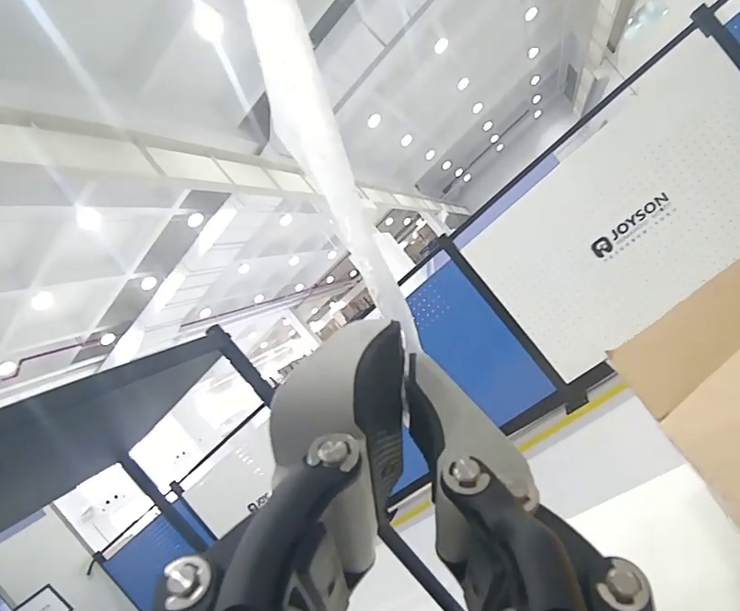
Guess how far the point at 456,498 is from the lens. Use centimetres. That's 7.6 centimetres.
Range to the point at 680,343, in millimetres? That's 297 millimetres.
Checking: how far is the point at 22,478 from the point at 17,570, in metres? Roughly 3.993 metres.
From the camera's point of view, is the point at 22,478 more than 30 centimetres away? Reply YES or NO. YES.
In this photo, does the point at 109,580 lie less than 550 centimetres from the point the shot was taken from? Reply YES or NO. YES.
